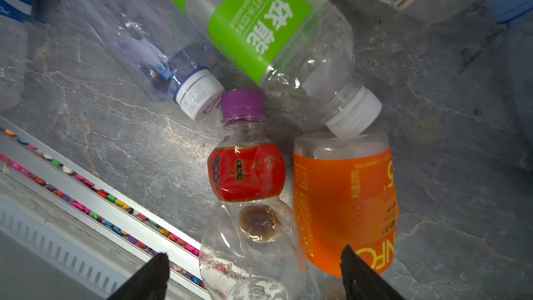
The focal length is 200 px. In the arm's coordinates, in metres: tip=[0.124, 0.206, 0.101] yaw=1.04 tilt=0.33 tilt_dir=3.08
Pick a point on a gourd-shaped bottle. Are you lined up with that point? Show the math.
Gourd-shaped bottle: pixel (248, 206)
Spot straight below the gripper: (260, 228)
Offset right in the image ≈ -0.008 m
Offset up in the image ≈ 0.012 m
Image right, in the arm's axes = (cos(yaw), sin(yaw)) = (cos(1.04), sin(1.04)) = (0.506, 0.862)
Image up, in the arm's axes = (-sin(yaw), cos(yaw)) = (-0.862, 0.506)
Move = offset right * image right + offset up * image up = -0.008 * (0.506, 0.862) + 0.012 * (-0.862, 0.506) = (-0.014, -0.001) m
New position = tip + move = (0.124, 0.206) + (-0.014, -0.001) = (0.110, 0.205) m
Length of the move = sqrt((-0.014)^2 + (-0.001)^2) = 0.014 m
Lined up (within 0.02 m)? 0.014 < 0.02, so yes
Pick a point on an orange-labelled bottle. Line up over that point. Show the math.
Orange-labelled bottle: pixel (344, 200)
Spot straight below the gripper: (260, 228)
Offset right in the image ≈ 0.050 m
Offset up in the image ≈ 0.019 m
Image right, in the arm's axes = (cos(yaw), sin(yaw)) = (cos(1.04), sin(1.04)) = (0.506, 0.862)
Image up, in the arm's axes = (-sin(yaw), cos(yaw)) = (-0.862, 0.506)
Move = offset right * image right + offset up * image up = 0.050 * (0.506, 0.862) + 0.019 * (-0.862, 0.506) = (0.009, 0.053) m
New position = tip + move = (0.124, 0.206) + (0.009, 0.053) = (0.133, 0.259) m
Length of the move = sqrt(0.009^2 + 0.053^2) = 0.054 m
Lined up before the move (within 0.02 m)? 0.054 >= 0.02, so no
